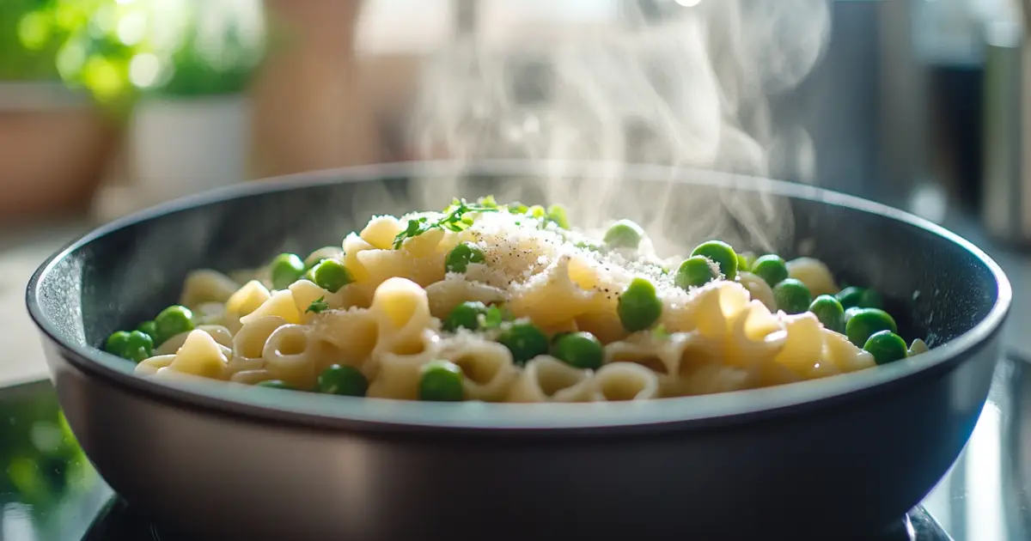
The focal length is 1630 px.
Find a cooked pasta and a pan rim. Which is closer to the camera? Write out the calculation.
Cooked pasta: pixel (514, 315), depth ≈ 46.8 cm
Pan rim: pixel (516, 412), depth ≈ 37.0 cm
Compare the depths: 37.0 < 46.8
Answer: pan rim
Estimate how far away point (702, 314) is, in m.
0.458
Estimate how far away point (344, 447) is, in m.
0.371
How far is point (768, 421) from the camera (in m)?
0.370
